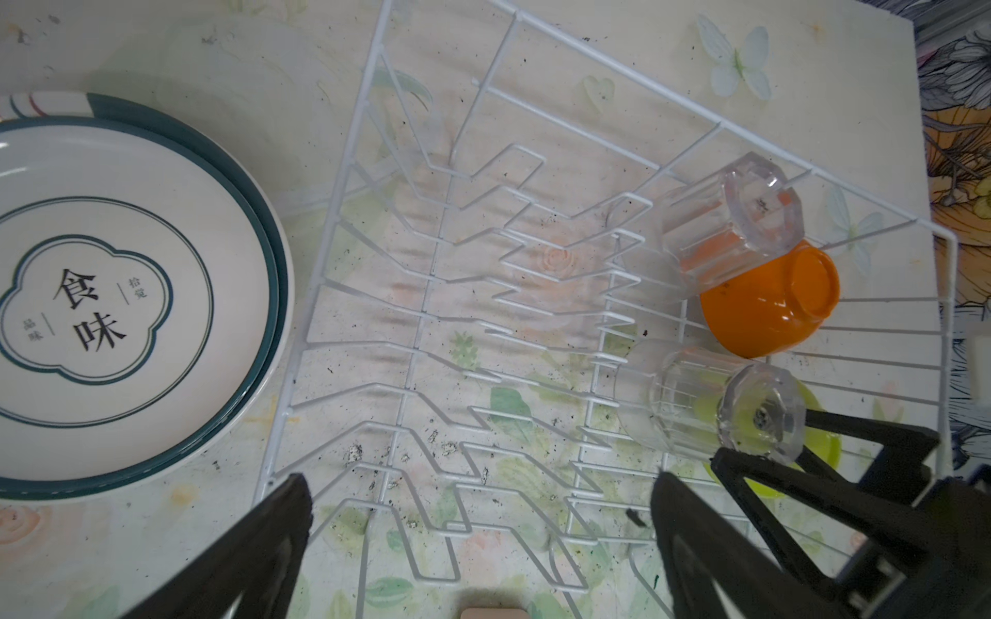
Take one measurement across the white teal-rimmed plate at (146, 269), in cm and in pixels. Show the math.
Physical size ≈ 18.9 cm
Opposite edges: (146, 107), (146, 478)
Size in the image = 478 − 107 = 371 px
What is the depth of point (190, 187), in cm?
20.2
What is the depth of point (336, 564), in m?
0.24
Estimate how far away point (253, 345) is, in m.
0.20
